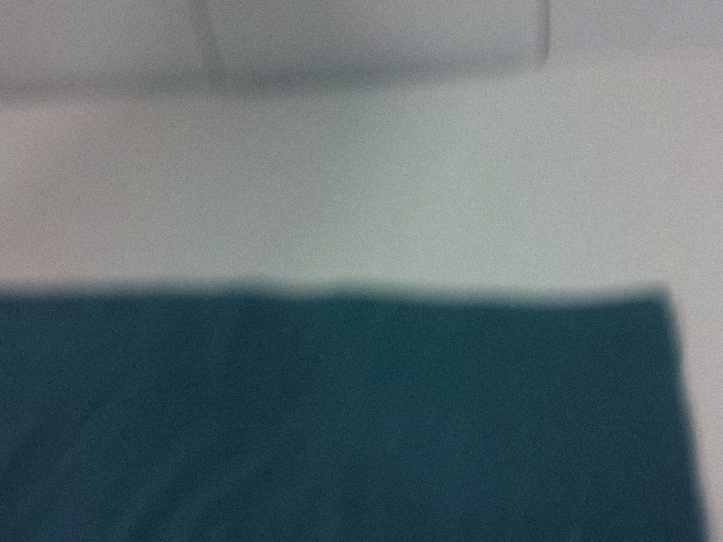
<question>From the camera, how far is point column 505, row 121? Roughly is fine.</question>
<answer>Roughly 27 in</answer>
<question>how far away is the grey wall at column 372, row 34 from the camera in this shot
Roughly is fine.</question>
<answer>Roughly 31 in</answer>
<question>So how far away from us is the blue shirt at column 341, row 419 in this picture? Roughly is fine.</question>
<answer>Roughly 16 in</answer>
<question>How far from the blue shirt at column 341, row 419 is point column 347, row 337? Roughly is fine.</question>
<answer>Roughly 3 in</answer>
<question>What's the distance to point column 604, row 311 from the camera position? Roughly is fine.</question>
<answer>Roughly 17 in</answer>
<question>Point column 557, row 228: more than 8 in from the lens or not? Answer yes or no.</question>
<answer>Yes</answer>
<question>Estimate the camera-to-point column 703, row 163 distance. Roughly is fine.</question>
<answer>Roughly 22 in</answer>
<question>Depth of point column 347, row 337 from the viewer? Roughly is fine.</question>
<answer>Roughly 18 in</answer>
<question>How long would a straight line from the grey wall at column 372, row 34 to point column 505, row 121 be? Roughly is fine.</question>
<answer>Roughly 8 in</answer>
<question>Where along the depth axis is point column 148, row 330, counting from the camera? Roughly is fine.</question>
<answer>Roughly 19 in</answer>
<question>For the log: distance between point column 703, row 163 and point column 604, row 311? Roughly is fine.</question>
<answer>Roughly 8 in</answer>
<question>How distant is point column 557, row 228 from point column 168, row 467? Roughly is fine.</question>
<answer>Roughly 13 in</answer>
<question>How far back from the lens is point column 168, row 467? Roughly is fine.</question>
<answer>Roughly 15 in</answer>
